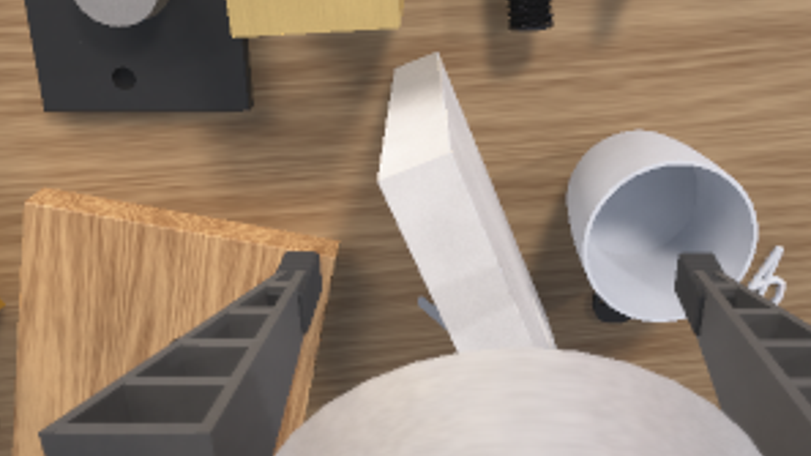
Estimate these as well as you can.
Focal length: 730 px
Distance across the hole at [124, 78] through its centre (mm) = 10
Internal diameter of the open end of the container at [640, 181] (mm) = 69
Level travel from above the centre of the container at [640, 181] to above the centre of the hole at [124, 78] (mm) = 234
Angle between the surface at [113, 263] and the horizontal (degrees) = 0
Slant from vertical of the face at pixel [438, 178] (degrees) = 90
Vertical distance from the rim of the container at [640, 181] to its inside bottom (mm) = 53
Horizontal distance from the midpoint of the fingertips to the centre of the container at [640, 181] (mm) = 96
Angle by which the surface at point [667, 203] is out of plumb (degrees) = 90
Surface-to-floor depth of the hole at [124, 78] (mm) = 7
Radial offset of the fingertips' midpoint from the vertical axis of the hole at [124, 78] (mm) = 144
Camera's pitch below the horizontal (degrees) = 66
